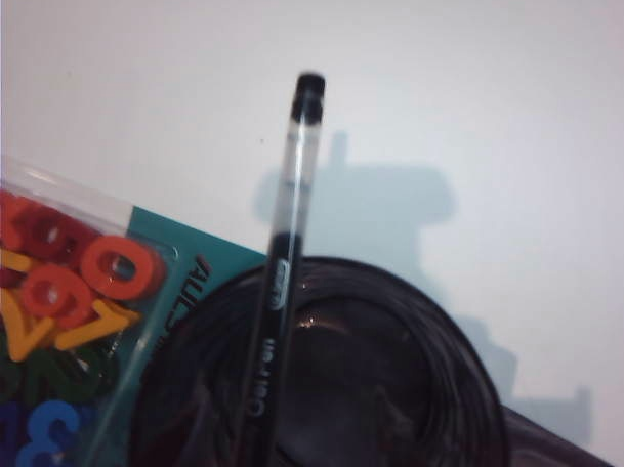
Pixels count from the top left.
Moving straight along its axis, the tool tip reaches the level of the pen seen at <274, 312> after 0.8 centimetres.
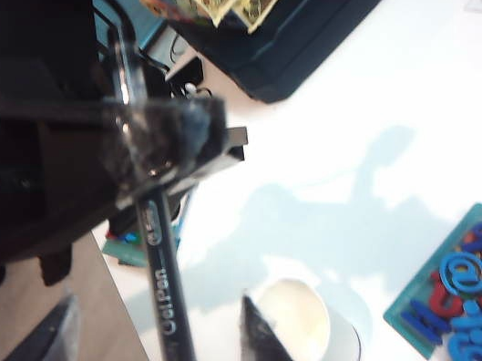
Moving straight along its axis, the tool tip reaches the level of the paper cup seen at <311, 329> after 15.5 centimetres.
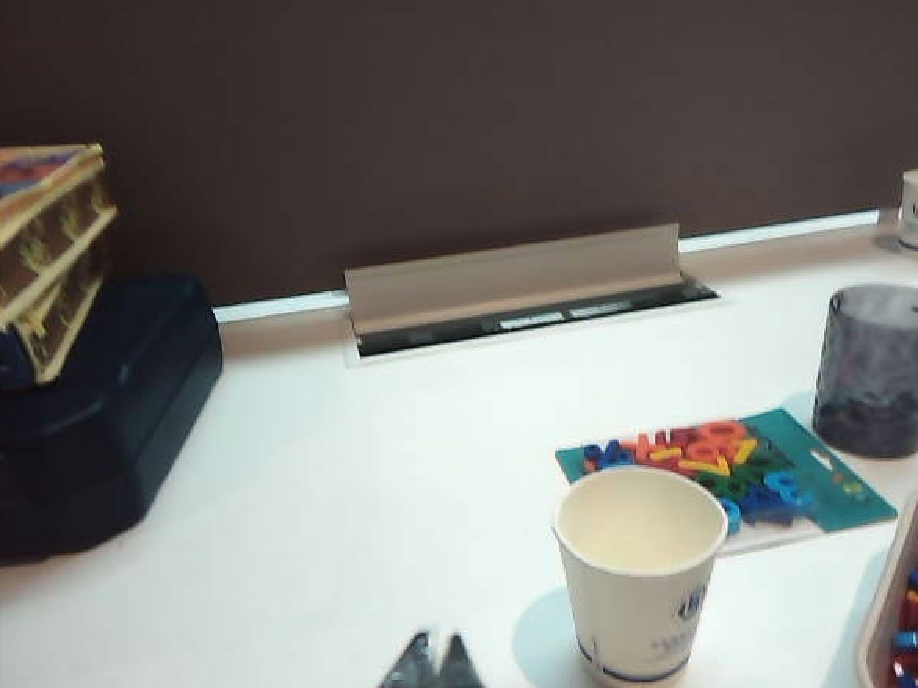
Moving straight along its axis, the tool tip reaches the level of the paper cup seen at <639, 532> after 20.3 centimetres.
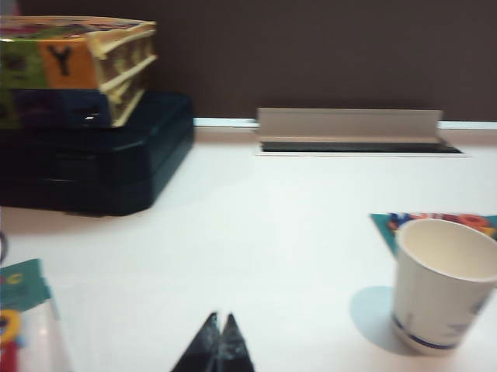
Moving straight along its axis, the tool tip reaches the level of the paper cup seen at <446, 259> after 15.9 centimetres.
